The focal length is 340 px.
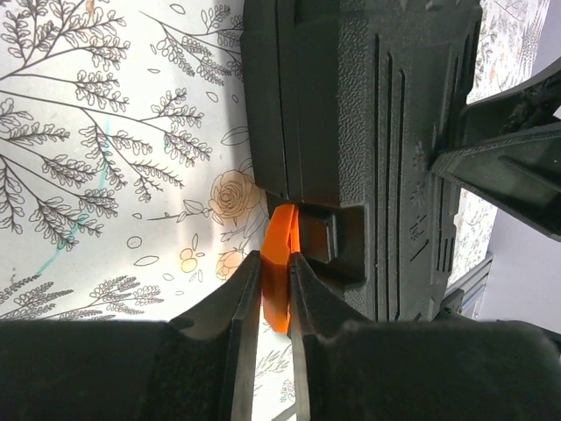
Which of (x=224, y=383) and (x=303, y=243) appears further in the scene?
(x=303, y=243)

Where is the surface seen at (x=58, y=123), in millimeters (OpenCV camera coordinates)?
(-78, -32, 117)

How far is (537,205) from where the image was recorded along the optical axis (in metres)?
0.192

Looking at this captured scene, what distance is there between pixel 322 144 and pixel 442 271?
6.27 inches

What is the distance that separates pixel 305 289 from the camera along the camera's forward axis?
9.9cm

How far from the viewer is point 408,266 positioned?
198 millimetres

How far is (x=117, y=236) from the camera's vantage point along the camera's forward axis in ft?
0.463

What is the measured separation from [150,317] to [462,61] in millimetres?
212

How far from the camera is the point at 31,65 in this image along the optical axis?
108 mm

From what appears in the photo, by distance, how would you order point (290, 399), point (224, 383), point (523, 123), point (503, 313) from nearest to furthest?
point (224, 383) < point (523, 123) < point (290, 399) < point (503, 313)

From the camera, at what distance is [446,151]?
19.1 centimetres

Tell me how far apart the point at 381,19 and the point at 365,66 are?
0.061ft

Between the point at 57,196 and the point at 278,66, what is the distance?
0.099 meters

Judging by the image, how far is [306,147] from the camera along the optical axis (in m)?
0.144

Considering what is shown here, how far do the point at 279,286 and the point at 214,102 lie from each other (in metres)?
0.090

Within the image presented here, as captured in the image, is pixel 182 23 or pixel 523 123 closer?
pixel 182 23

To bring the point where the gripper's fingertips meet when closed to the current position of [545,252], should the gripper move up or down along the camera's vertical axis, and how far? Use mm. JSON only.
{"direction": "down", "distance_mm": 54}

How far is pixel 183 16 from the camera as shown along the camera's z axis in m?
0.139

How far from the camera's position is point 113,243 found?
141 mm

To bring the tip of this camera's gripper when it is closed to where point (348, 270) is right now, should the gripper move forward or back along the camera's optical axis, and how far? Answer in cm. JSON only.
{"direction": "forward", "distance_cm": 2.0}

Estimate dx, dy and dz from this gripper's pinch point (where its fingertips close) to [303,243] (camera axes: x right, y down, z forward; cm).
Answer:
(1.4, -0.4, 2.3)

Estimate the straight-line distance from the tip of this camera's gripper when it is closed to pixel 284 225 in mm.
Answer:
15

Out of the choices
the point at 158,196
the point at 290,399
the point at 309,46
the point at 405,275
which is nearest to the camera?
the point at 309,46

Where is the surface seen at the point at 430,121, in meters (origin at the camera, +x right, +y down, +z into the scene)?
(0.078, -0.050, 0.179)

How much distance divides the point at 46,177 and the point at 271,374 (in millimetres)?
193

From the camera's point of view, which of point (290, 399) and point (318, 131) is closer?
point (318, 131)

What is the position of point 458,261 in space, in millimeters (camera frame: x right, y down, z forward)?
(279, 74, 536)
